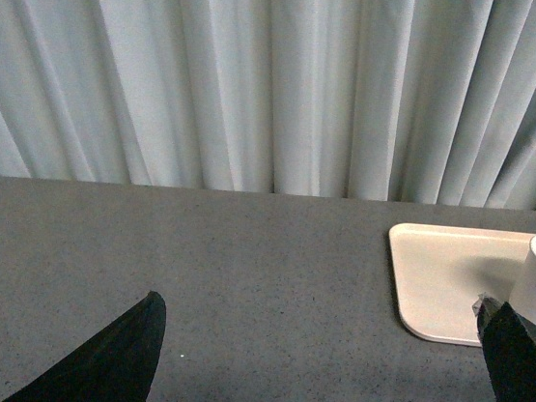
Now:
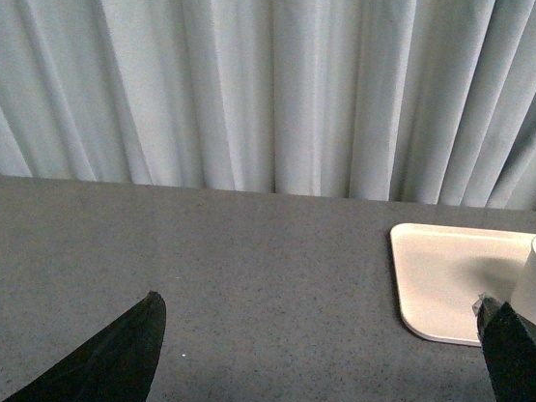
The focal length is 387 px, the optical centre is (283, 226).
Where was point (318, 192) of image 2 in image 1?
[317, 193]
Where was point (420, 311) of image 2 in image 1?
[419, 311]
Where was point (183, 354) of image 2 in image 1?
[182, 354]
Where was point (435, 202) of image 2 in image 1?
[433, 202]
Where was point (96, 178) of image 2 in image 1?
[94, 179]
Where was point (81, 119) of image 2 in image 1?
[80, 120]
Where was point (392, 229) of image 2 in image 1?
[391, 229]
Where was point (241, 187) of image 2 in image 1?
[240, 188]
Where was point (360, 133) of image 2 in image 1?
[359, 134]
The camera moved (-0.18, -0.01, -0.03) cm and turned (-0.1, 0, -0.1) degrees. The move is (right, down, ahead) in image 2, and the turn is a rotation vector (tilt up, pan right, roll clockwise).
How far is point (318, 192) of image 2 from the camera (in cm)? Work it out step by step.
In image 1: (317, 193)
Lens distortion: small
Without the rotation = (317, 193) rotated by (0.1, 0, 0.1) degrees = (317, 192)
Parallax in x = 317 - 318 = -1 px, too small to triangulate
Estimated depth ≈ 69.9 cm
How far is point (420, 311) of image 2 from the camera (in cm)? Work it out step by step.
In image 1: (419, 311)
Lens distortion: small
Without the rotation = (419, 311) rotated by (0.1, 0, 0.1) degrees = (419, 311)
Parallax in x = 419 - 420 = -1 px, too small to triangulate
Estimated depth ≈ 43.4 cm
